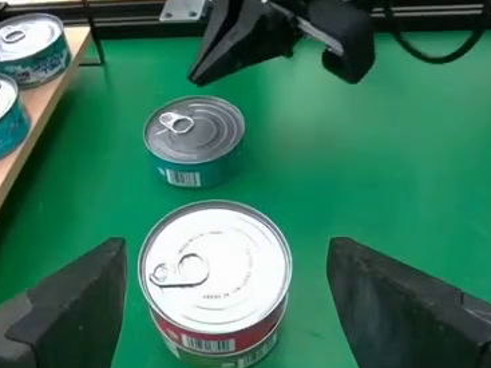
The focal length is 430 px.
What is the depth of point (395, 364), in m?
0.077
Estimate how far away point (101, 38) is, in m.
0.544
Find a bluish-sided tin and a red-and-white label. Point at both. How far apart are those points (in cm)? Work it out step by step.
Bluish-sided tin: at (195, 141), depth ~ 35.7 cm
Red-and-white label: at (208, 341), depth ~ 22.3 cm
Offset across the image ~ 11.5 cm
Depth offset = 35.7 - 22.3 = 13.4 cm
Distance = sqrt(offset across the image**2 + depth offset**2) = sqrt(11.5**2 + 13.4**2) = 17.7 cm
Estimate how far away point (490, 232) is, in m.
0.302
